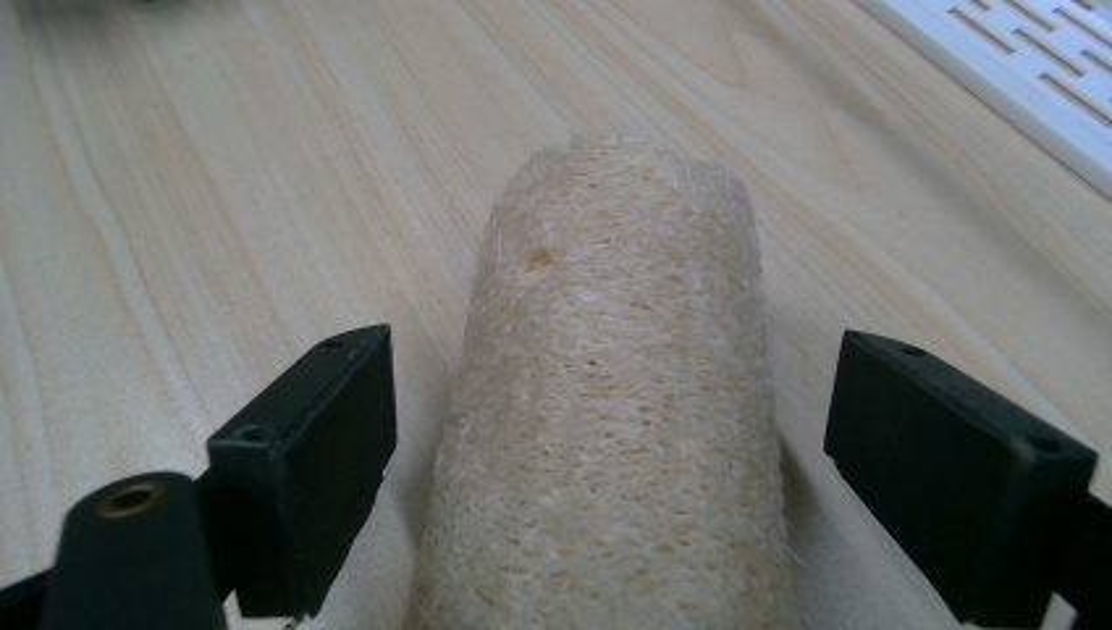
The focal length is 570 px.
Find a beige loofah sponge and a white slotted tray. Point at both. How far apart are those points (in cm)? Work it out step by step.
Beige loofah sponge: pixel (607, 521), depth: about 6.0 cm
White slotted tray: pixel (1024, 48), depth: about 16.1 cm
Difference across the image: about 16.1 cm
Depth difference = 16.1 - 6.0 = 10.1 cm
Straight-line distance = sqrt(difference across the image^2 + depth difference^2) = sqrt(16.1^2 + 10.1^2) = 19.0 cm
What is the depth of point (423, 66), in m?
0.156
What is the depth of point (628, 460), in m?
0.063
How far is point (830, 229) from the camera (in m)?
0.135
